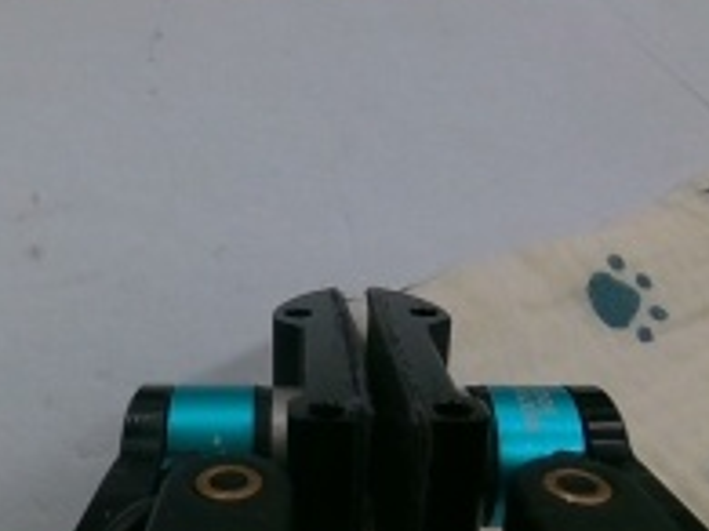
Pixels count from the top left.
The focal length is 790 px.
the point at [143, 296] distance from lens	13.6 centimetres
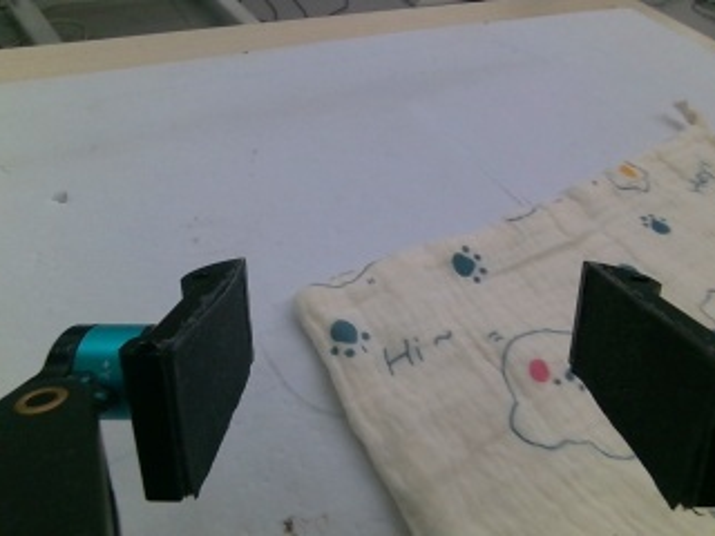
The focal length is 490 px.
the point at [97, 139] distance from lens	22.1 centimetres
